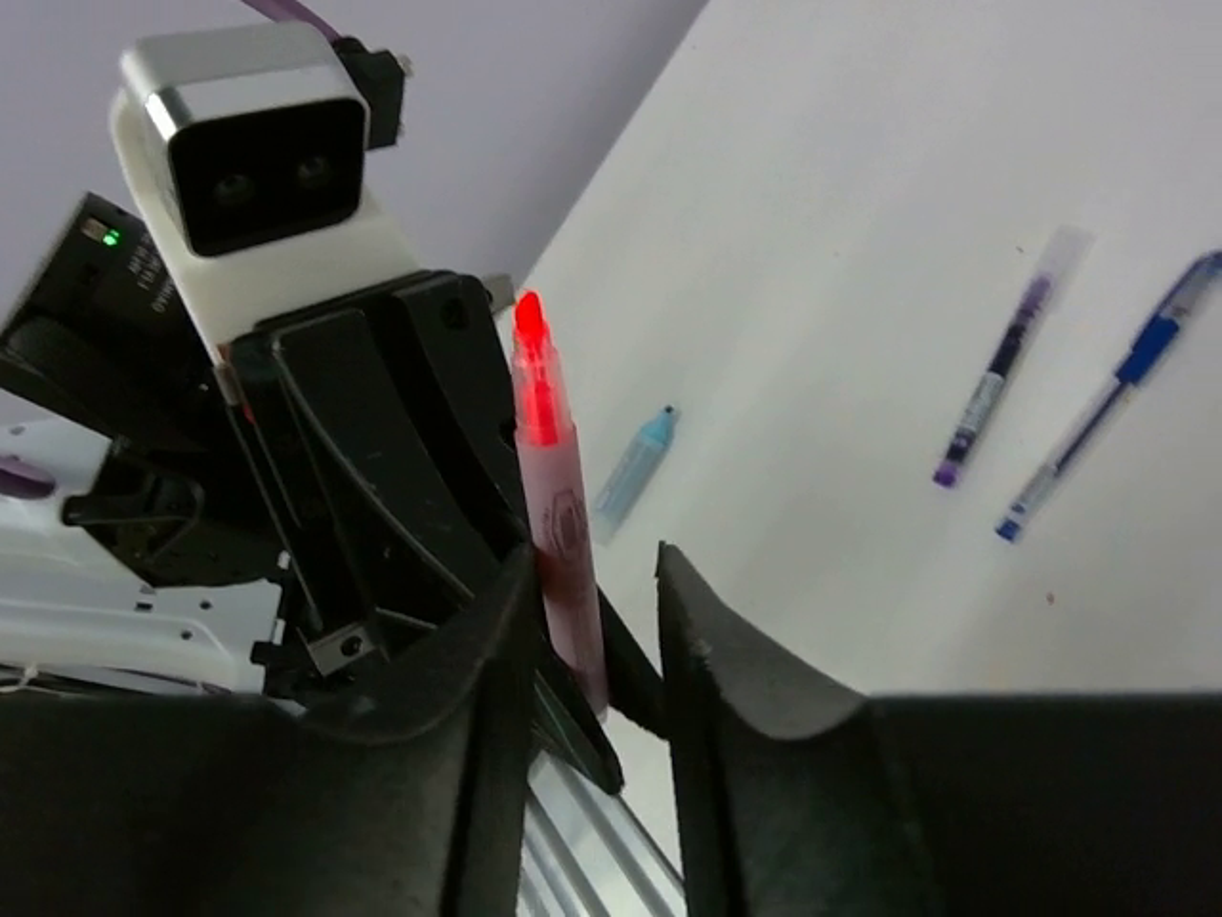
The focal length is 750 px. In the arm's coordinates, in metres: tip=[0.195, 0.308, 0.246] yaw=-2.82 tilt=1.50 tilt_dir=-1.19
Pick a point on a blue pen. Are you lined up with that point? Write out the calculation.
Blue pen: at (1177, 306)
Where the gripper would land if it went straight down: (597, 564)
Gap right in the image ≈ 0.131 m
Gap up in the image ≈ 0.162 m
Image right, in the arm's axes = (cos(yaw), sin(yaw)) = (cos(-2.82), sin(-2.82)) = (-0.949, -0.316)
Image up, in the arm's axes = (-sin(yaw), cos(yaw)) = (0.316, -0.949)
Move = gap right · image right + gap up · image up = 0.131 · (-0.949, -0.316) + 0.162 · (0.316, -0.949) = (-0.073, -0.195) m
Goal = tip + move = (0.195, 0.308) + (-0.073, -0.195) = (0.122, 0.113) m
Distance to move = √((-0.073)² + (-0.195)²) = 0.208 m
Lined up (within 0.02 m)? 0.208 ≥ 0.02, so no
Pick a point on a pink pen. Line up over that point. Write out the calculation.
Pink pen: at (548, 459)
Where the gripper would land if it went straight down: (597, 564)
Gap right in the image ≈ 0.012 m, ignoring height (the point only appears left of the landing spot because of the viewpoint)
Gap up in the image ≈ 0.005 m
Image right, in the arm's axes = (cos(yaw), sin(yaw)) = (cos(-2.82), sin(-2.82)) = (-0.949, -0.316)
Image up, in the arm's axes = (-sin(yaw), cos(yaw)) = (0.316, -0.949)
Move = gap right · image right + gap up · image up = 0.012 · (-0.949, -0.316) + 0.005 · (0.316, -0.949) = (-0.010, -0.009) m
Goal = tip + move = (0.195, 0.308) + (-0.010, -0.009) = (0.185, 0.299) m
Distance to move = √((-0.010)² + (-0.009)²) = 0.013 m
Lined up before moving (within 0.02 m)? 0.013 < 0.02, so yes
